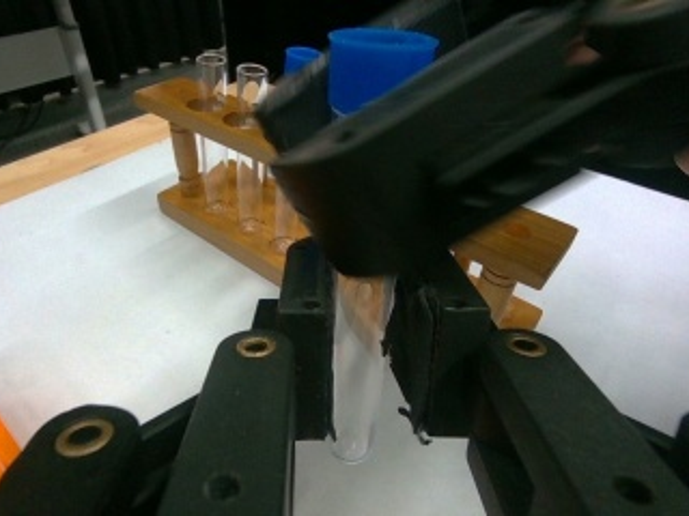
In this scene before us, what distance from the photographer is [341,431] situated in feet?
0.325

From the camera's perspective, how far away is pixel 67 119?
1.799m

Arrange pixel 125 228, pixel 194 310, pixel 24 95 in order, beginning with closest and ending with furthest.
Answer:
1. pixel 194 310
2. pixel 125 228
3. pixel 24 95

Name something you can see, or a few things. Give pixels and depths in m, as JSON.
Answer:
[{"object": "upright tube", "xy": [358, 355], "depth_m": 0.087}]

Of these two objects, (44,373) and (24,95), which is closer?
(44,373)

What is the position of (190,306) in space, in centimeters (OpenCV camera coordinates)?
(-8.5, 2.7, 25.4)

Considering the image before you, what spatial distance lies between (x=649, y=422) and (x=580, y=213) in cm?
16.9

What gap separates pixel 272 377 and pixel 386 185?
0.031m

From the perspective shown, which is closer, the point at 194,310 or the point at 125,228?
the point at 194,310

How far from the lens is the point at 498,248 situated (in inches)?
6.73

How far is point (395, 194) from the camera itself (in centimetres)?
6.4

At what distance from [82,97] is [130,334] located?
1.629 metres

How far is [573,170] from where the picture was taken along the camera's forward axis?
6.4 cm

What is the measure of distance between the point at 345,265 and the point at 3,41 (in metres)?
1.738

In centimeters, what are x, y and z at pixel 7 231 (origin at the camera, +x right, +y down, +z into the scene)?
(-22.1, -1.8, 29.3)

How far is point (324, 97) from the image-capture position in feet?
0.285

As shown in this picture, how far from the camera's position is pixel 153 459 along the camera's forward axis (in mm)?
63

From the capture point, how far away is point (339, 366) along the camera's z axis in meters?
0.089
